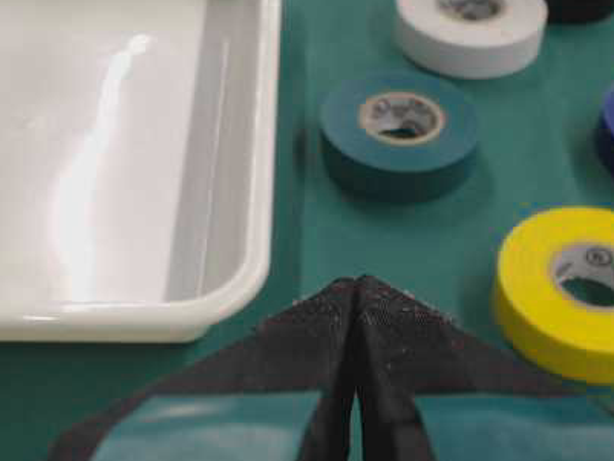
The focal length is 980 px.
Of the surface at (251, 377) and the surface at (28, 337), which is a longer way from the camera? The surface at (28, 337).
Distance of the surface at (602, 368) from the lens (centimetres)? 31.4 cm.
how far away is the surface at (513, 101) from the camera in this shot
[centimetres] 43.2 cm.
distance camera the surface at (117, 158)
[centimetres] 39.5 cm.
